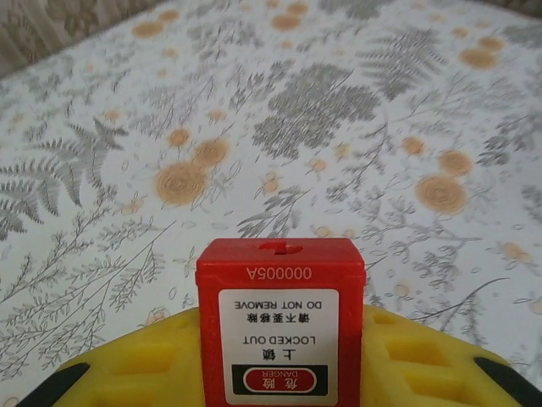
How much greater is the camera distance to point (416, 238) than to the padlock at (279, 314)? Report lengths in centimetres. Tell me briefly.

Close to 17.8 centimetres.

Depth reading at point (444, 71)? Report lengths in centimetres. Tell me briefly.

Roughly 37.0 centimetres from the viewpoint.

the depth at point (280, 278)? Report lengths in centimetres. Tell me briefly.

I'd estimate 7.3 centimetres.

Please identify which of point (338, 50) and point (45, 364) is nearest the camera. Tell me briefly.

Point (45, 364) is closer.

What depth would a depth sensor at the camera report for point (269, 82)? Report lengths in centimetres. Tell me briefly.

That's 36.1 centimetres.

Can you tell how far point (383, 299) is from the camera? Report lengths in centimetres. Tell me briefly.

22.6 centimetres.

If I drew a straight line from point (45, 364) to the padlock at (279, 314), how long would it be? Report lengths in centimetres. Tell me briefly.

roughly 21.0 centimetres

